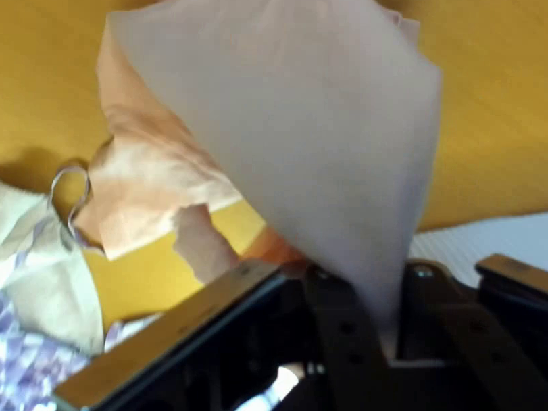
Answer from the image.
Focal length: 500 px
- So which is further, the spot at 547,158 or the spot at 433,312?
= spot at 547,158
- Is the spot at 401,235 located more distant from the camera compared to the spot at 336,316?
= Yes
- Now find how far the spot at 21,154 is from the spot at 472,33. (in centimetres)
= 32.8
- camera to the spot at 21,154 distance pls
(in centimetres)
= 35.9
